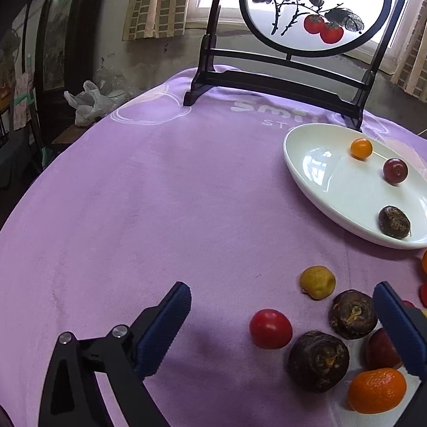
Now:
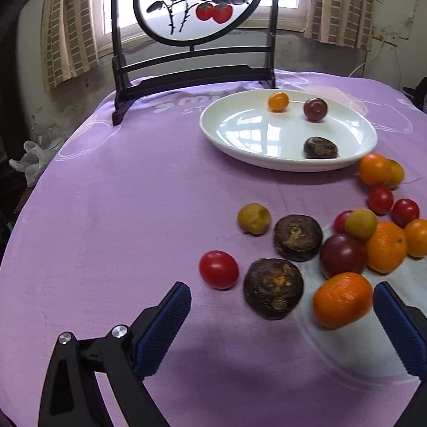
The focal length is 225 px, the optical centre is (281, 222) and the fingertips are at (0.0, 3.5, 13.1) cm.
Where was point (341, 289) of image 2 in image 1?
[384, 385]
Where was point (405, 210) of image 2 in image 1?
out of view
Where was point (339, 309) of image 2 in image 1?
[377, 403]
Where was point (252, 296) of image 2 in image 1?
[300, 370]
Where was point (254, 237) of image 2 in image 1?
[311, 300]
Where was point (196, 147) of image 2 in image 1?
[270, 170]
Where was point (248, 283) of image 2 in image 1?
[300, 354]
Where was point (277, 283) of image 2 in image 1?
[328, 363]
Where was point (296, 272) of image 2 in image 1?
[346, 354]
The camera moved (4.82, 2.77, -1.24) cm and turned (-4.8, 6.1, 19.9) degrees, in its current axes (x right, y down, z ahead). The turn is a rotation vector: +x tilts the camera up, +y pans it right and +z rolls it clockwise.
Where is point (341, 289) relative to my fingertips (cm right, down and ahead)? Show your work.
In image 1: (384, 385)
Lens distortion: too large to triangulate
Depth ≈ 13.3 cm
Right of the camera ≈ 3.8 cm
Down from the camera ≈ 4.2 cm
From the fingertips = (right, down, depth) − fingertips = (3.8, 4.2, 13.3) − (0.0, 3.5, 13.1) = (3.8, 0.7, 0.2) cm
Between the fingers? maybe
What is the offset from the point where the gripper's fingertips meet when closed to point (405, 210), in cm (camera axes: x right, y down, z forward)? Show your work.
In image 1: out of view, so can't triangulate
Depth ≈ 20.7 cm
Right of the camera ≈ 12.9 cm
Down from the camera ≈ -1.3 cm
From the fingertips = (right, down, depth) − fingertips = (12.9, -1.3, 20.7) − (0.0, 3.5, 13.1) = (12.9, -4.8, 7.6) cm
Between the fingers? no
